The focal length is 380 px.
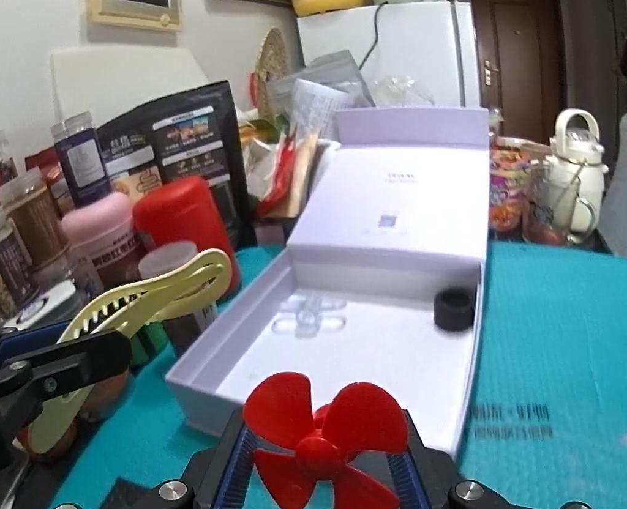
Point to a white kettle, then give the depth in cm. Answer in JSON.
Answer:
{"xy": [574, 170], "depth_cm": 45.4}

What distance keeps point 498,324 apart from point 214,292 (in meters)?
0.30

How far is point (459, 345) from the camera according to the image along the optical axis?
1.062 ft

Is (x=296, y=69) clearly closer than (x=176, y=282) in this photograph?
No

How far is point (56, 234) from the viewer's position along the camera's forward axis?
34.4cm

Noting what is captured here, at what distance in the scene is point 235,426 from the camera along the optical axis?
9.9 centimetres

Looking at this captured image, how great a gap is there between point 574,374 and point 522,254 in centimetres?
19.9

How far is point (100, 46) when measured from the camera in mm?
500

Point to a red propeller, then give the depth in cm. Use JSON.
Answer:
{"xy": [323, 451], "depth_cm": 9.0}

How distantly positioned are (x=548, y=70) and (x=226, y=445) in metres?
4.14

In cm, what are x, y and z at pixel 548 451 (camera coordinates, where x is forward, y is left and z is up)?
(20.8, -17.4, -13.7)

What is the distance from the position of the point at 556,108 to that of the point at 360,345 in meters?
3.95

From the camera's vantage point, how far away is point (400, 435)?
0.287 feet

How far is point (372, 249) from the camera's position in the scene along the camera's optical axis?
396 mm

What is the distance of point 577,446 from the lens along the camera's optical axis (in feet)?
0.67

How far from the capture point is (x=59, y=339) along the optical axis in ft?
0.42

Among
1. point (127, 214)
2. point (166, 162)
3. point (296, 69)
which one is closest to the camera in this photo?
point (127, 214)

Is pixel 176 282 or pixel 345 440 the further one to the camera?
pixel 176 282

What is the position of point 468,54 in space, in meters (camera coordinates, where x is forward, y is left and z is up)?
(0.900, -0.425, 0.585)

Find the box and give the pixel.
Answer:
(458,415)
